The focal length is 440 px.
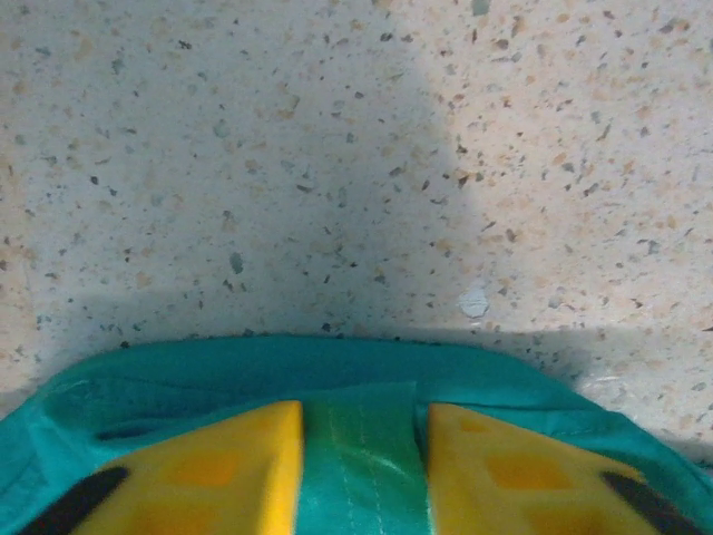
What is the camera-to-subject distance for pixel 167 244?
0.373 ft

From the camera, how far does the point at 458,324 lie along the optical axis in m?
0.117

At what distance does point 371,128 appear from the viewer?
10.5 centimetres

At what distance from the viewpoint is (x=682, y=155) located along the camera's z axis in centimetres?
10.4

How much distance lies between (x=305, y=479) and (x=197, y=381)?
3.9cm

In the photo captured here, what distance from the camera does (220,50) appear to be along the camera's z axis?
0.102 metres

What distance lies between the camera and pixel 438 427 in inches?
3.05

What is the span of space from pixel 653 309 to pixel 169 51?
0.138m

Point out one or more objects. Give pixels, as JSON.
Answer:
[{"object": "stitched teal band", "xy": [364, 469]}]

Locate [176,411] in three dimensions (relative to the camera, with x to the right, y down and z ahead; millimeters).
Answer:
(-46, 37, 111)

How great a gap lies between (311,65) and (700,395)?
0.447ft

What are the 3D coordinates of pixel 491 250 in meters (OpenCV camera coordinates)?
(0.035, -0.004, 0.111)

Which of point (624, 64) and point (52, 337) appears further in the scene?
point (52, 337)

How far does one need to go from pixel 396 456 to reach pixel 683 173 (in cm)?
9.6

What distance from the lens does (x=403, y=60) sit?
0.331 ft

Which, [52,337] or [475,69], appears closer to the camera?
[475,69]

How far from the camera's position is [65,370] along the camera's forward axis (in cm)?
11.9

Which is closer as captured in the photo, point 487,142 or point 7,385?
point 487,142
